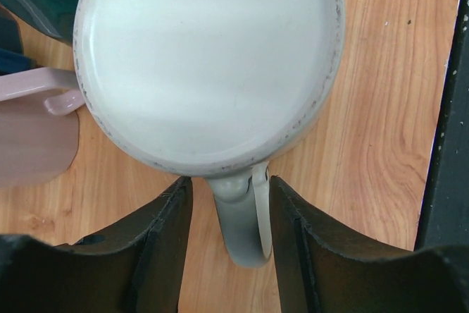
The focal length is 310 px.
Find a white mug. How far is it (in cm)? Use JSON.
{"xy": [208, 50], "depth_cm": 10.2}
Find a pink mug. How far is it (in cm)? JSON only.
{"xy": [4, 144], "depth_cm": 18.9}
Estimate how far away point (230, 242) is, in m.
0.130
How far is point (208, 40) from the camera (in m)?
0.102
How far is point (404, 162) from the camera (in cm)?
19.0
